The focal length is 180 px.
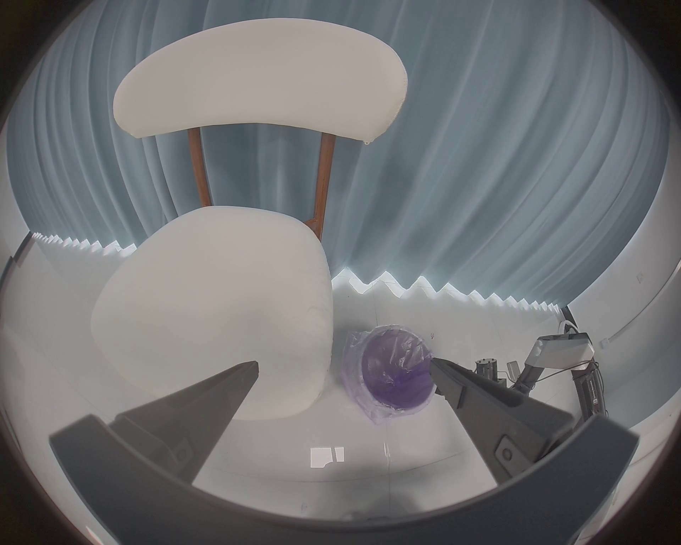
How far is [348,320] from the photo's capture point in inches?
29.54

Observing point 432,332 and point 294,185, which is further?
point 432,332

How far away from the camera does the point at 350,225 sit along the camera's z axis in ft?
2.058

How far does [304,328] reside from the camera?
22.8 centimetres

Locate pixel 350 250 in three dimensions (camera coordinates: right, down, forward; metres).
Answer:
(0.040, -0.097, 0.778)

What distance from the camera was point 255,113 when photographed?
245mm

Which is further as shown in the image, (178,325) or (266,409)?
(178,325)

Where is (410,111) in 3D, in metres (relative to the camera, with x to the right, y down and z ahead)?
(0.182, -0.421, 0.362)

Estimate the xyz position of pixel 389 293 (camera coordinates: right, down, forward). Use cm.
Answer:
(24.2, 10.1, 88.9)

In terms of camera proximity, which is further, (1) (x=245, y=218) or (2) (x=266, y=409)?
(1) (x=245, y=218)

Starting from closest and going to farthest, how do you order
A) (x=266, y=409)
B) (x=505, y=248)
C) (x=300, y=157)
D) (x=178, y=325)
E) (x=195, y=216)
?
(x=266, y=409) < (x=178, y=325) < (x=195, y=216) < (x=300, y=157) < (x=505, y=248)

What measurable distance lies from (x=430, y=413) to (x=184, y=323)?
0.790 m

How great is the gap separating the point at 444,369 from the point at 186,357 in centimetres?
26.4

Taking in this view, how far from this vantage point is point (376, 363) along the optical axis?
49.8 centimetres

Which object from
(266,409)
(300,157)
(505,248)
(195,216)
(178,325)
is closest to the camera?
(266,409)

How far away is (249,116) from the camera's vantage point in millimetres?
252

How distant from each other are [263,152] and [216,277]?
15.81 inches

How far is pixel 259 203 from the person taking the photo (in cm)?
60.0

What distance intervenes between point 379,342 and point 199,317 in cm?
41.7

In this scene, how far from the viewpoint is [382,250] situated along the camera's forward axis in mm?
673

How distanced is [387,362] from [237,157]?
74.0 cm

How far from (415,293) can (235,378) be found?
0.965 metres

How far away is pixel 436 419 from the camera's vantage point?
0.528 metres
